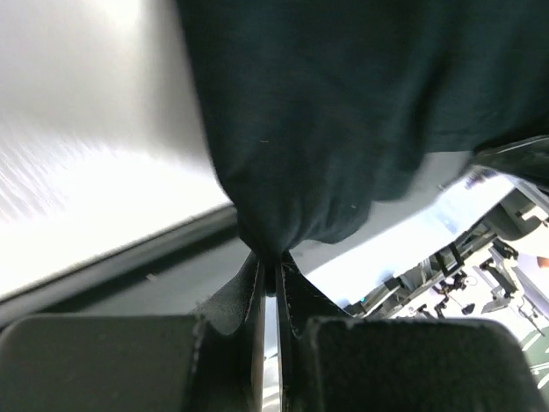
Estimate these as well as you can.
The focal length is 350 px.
Question: camera distance: the surface at 222,400 less than the surface at 232,238?
Answer: Yep.

Question: Checking: how far is the surface at 503,235 from my camera right now? Report lengths in mm. Roughly is fine.
Answer: 1511

Question: Report the depth value at the surface at 496,100. Report lengths in mm. Roughly is fine.
Answer: 234

Question: Determine the additional camera distance of the surface at 225,98 over the surface at 79,58. Report lengths in mm. Roughly is fine.
Answer: 45

Question: Please report the distance between the lens and the surface at 54,154. Report lengths in mm. Roughly is fine.
Answer: 94

Question: Determine the distance from the surface at 232,238 to the surface at 225,98. Report lengths in mm. Roughly is fine.
Answer: 100

Question: Distance between the surface at 222,400 and the surface at 496,100 please
Report lengths in mm. Roughly is fine.
Answer: 265

Question: What's the straight distance from the surface at 503,235 over to the surface at 54,154? Report lengths in mm. Roughly is fine.
Answer: 1781

